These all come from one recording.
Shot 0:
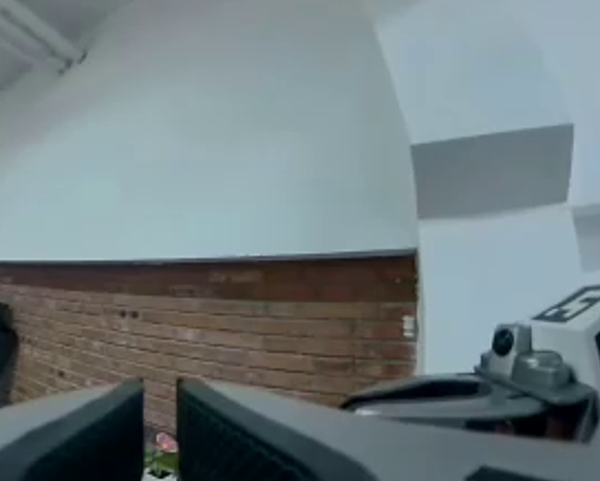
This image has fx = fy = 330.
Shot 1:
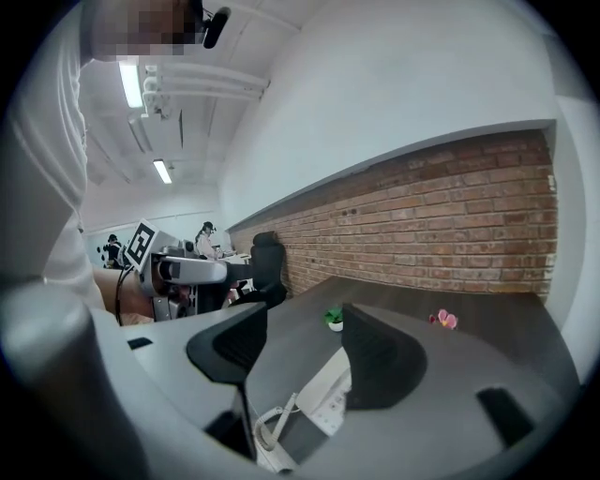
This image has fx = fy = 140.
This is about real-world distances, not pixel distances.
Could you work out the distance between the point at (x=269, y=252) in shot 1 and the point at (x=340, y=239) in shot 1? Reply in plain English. Somewhere around 0.90 m.
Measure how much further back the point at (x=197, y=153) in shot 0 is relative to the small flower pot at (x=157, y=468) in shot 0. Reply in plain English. I'd say 0.54 m.
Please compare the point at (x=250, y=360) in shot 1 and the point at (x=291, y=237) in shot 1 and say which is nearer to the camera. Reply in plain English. The closer one is the point at (x=250, y=360) in shot 1.
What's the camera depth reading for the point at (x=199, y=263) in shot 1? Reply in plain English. The point at (x=199, y=263) in shot 1 sits about 0.14 m away.
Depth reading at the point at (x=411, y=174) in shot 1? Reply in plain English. Roughly 0.55 m.
